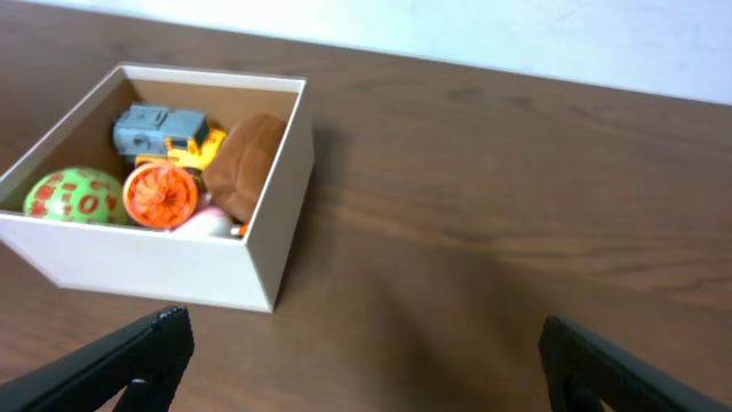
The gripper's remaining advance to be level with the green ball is 16.3cm.
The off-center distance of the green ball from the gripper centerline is 20.2cm left.
